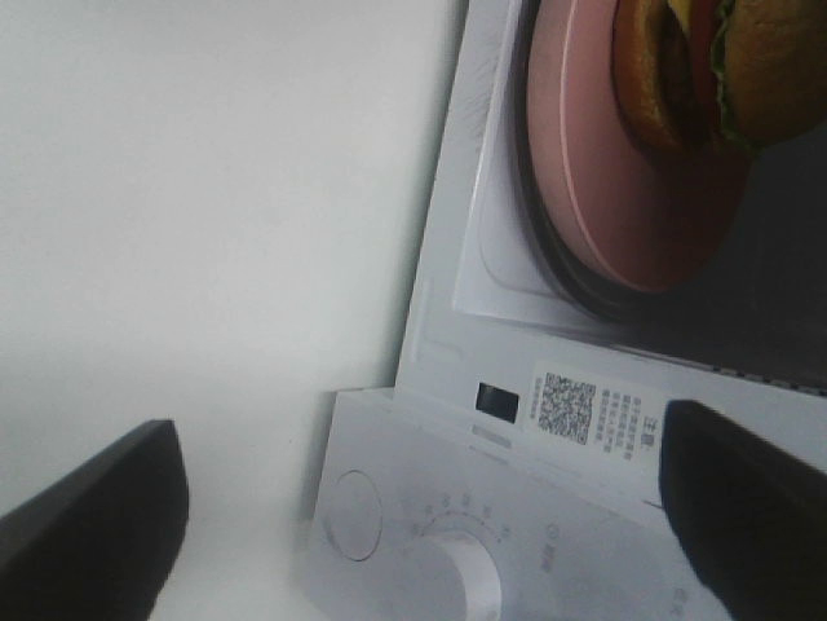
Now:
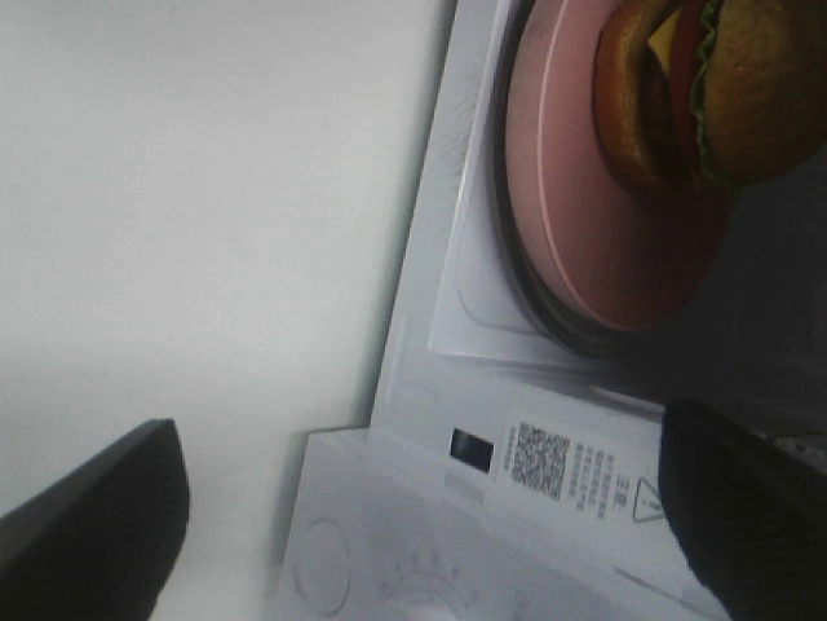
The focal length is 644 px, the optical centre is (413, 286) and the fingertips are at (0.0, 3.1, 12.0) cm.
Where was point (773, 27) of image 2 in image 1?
out of view
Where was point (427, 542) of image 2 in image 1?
[457, 486]
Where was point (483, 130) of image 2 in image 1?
[503, 93]
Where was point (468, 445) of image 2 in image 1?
[494, 398]
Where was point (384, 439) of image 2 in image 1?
[410, 395]
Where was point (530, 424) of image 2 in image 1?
[556, 374]
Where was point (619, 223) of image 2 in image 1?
[637, 188]
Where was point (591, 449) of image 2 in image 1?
[617, 394]
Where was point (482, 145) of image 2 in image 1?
[503, 108]
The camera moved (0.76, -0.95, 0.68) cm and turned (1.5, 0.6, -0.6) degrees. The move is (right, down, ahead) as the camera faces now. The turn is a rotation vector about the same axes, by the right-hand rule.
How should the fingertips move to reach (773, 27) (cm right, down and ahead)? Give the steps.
Match in image 1: out of view, so can't triangulate
Depth by eye ≈ 25.2 cm
Right of the camera ≈ 13.9 cm
Down from the camera ≈ -10.0 cm
Offset = (right, down, depth) - fingertips = (13.9, -10.0, 25.2) - (0.0, 3.1, 12.0) = (13.9, -13.1, 13.2) cm
Between the fingers? no
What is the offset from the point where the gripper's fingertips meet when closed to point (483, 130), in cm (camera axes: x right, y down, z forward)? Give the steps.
Match in image 1: (503, 93)
Lens distortion: small
With the camera's turn undone = (503, 93) rotated by (-1.5, -0.6, 0.6) degrees = (497, 112)
Disparity in y = 112 - 130 = -18 px
Pixels from centre = 112 - 286 = -174 px
Depth = (focal length * move down - pixels from centre * move ahead) / disparity = (644 * (-0.95) - (-174) * 0.68) / (-18) = (-611.8 - (-118.32)) / (-18) = -493.48 / (-18) = 27.4 cm
Right of the camera = (x - centre x) * depth / focal length = (483 - 413) * 27.4 / 644 = 3.0 cm
Down from the camera = (y - centre y) * depth / focal length = (130 - 286) * 27.4 / 644 = -6.6 cm
Offset = (right, down, depth) - fingertips = (3.0, -6.6, 27.4) - (0.0, 3.1, 12.0) = (3.0, -9.7, 15.4) cm
Between the fingers? no
